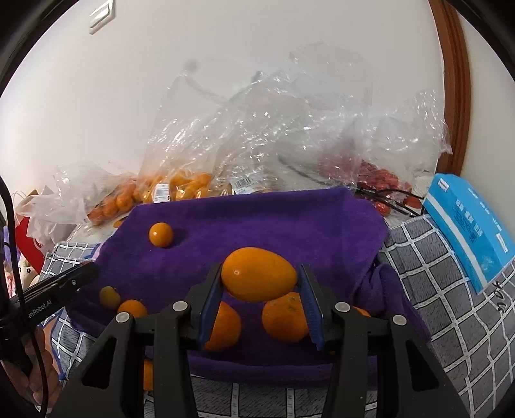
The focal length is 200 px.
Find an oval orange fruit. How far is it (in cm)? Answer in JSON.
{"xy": [254, 275], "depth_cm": 9.8}
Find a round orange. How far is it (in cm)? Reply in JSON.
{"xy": [226, 332], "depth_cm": 12.5}
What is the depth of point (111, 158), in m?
0.384
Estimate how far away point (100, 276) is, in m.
0.184
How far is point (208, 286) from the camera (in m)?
0.090
